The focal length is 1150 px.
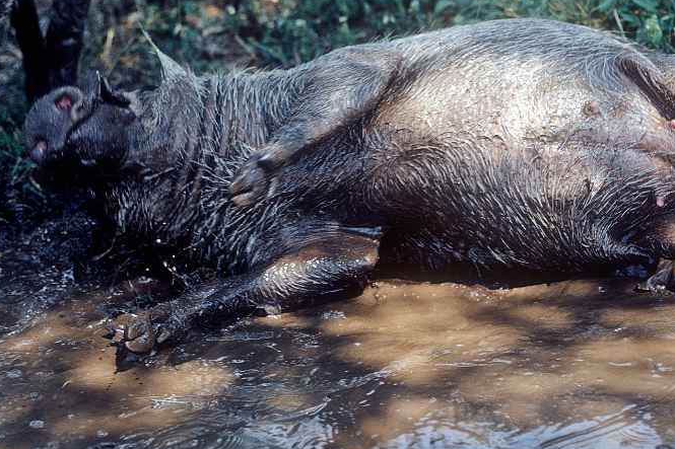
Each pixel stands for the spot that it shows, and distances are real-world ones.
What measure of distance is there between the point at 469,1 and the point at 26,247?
2.46 m

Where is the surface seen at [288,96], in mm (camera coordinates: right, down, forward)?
(-189, -497, 4487)

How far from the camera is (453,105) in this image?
4.20 metres

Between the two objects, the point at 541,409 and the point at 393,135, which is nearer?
the point at 541,409

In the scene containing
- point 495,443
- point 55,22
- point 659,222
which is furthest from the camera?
point 55,22

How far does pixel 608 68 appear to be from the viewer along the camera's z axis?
414cm

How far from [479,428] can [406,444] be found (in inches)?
8.5

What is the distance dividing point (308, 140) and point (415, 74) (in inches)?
19.8

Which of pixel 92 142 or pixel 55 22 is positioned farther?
pixel 55 22

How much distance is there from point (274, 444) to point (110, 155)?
1582 millimetres

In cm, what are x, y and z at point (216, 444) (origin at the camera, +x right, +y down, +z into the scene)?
(-35, 65, 341)

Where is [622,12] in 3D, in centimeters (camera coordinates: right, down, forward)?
(132, -98, 529)

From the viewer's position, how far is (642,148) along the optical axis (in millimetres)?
4047

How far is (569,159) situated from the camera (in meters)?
4.07

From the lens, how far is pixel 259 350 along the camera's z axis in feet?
13.2

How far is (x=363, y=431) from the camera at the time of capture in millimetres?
3377

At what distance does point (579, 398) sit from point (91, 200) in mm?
2180

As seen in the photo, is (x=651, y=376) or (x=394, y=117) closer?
(x=651, y=376)

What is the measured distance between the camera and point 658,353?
11.8 ft

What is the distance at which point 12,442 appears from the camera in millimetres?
3577

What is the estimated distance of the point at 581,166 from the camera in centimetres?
407

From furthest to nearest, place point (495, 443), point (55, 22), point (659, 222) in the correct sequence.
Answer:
point (55, 22) > point (659, 222) > point (495, 443)

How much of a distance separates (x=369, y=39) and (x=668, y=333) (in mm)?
2822
